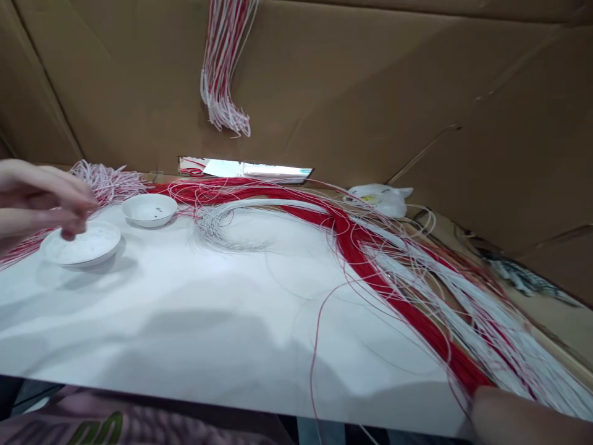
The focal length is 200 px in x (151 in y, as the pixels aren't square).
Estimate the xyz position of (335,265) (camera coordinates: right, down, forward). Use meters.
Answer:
(0.066, 0.110, 0.450)

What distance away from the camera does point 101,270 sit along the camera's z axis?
0.741 feet

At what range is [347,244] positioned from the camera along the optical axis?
0.506 metres

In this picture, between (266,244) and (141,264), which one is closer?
(141,264)

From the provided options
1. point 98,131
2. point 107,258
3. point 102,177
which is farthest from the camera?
point 98,131

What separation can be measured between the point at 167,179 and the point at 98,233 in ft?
1.066

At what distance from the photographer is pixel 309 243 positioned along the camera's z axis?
18.84 inches

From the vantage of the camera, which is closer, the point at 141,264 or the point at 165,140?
the point at 141,264

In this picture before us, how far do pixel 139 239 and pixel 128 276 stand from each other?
104 mm

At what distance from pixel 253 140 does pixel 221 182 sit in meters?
0.167

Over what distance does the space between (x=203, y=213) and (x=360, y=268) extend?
1.137 ft

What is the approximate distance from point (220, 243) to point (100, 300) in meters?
0.235

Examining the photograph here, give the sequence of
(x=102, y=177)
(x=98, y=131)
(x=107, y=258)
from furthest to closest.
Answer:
1. (x=98, y=131)
2. (x=102, y=177)
3. (x=107, y=258)

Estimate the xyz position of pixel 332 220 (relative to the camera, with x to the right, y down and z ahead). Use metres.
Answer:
(0.077, -0.006, 0.560)

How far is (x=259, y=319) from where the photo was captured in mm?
291

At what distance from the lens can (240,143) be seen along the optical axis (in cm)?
51.2

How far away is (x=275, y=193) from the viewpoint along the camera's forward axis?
60.0cm

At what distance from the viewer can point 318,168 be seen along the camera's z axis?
0.658m

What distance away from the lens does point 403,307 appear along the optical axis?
423 mm

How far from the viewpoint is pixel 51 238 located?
188 mm

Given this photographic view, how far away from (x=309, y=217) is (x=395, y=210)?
22.9 cm

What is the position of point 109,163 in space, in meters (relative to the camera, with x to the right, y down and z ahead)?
(-0.527, -0.243, 0.418)
